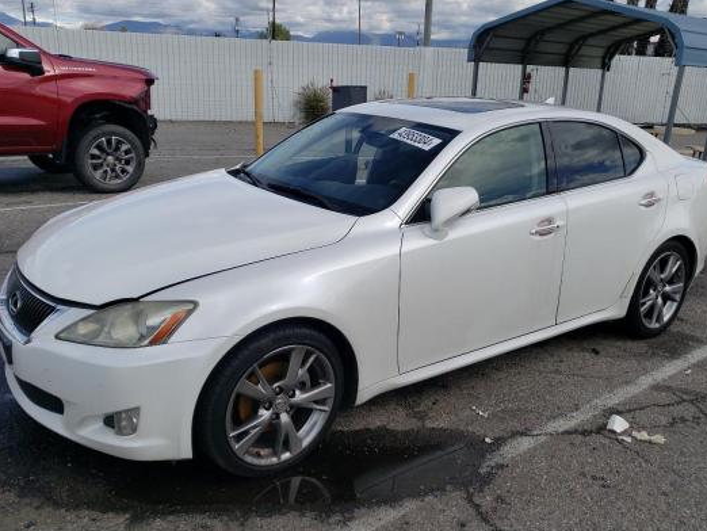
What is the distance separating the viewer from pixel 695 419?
3.75 metres

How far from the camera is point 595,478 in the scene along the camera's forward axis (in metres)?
3.15

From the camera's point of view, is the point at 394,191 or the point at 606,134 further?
the point at 606,134

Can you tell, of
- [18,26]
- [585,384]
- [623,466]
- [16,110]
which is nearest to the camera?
[623,466]

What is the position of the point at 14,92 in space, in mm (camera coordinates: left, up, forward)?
(3768, 1917, 7984)

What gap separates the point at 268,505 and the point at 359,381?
683 mm

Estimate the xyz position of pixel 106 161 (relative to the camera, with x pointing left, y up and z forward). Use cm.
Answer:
(302, 126, 874)

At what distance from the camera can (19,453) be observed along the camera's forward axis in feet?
10.5

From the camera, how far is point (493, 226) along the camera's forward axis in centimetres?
357

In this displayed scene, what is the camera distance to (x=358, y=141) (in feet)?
13.1

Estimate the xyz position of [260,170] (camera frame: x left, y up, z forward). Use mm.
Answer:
(543, 559, 4172)

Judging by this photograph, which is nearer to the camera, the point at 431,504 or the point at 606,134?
the point at 431,504

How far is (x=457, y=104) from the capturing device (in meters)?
4.32

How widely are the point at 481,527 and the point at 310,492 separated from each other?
724 millimetres

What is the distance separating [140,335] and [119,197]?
1.56 m

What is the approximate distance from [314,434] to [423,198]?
47.8 inches

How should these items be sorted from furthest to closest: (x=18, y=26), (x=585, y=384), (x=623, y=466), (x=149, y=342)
(x=18, y=26) > (x=585, y=384) > (x=623, y=466) > (x=149, y=342)

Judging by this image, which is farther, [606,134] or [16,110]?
[16,110]

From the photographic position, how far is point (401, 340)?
3.31 meters

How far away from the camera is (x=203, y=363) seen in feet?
8.86

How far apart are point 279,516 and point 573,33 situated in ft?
30.9

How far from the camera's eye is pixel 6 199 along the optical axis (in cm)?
837

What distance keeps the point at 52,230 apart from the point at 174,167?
7.74 meters
